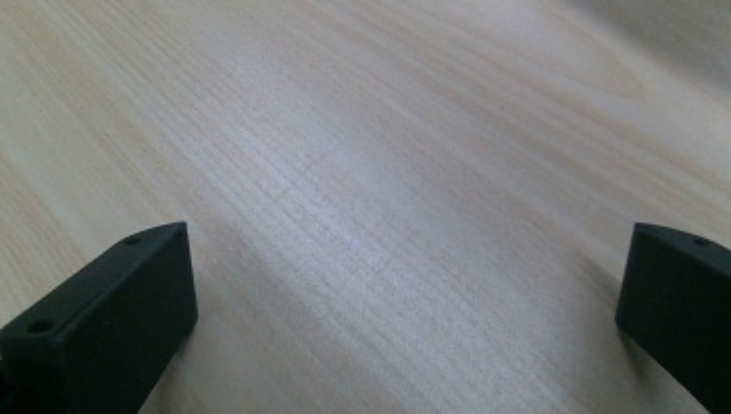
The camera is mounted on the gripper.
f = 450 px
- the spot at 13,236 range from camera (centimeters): 13.3
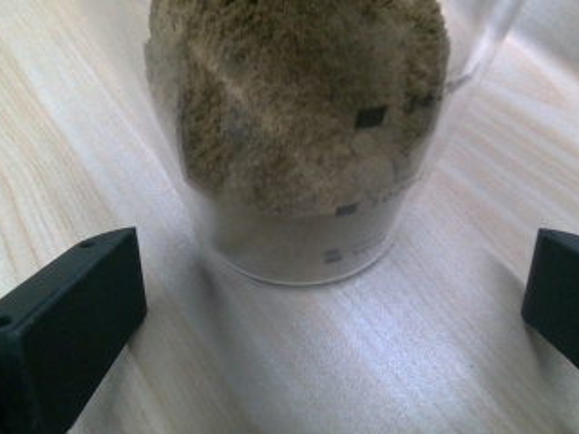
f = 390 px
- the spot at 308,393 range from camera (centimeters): 8.5
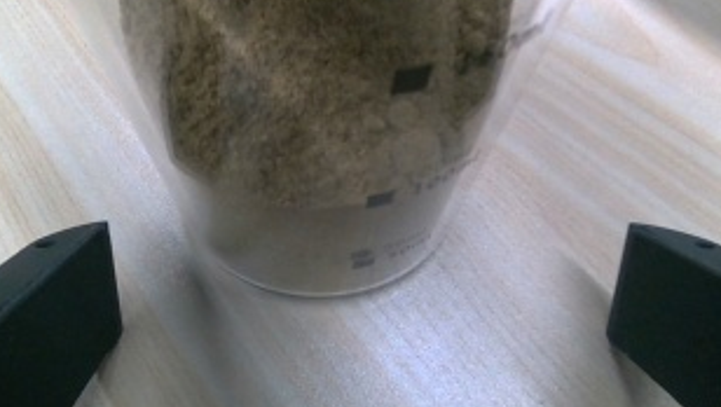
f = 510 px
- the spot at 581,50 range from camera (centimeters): 14.2
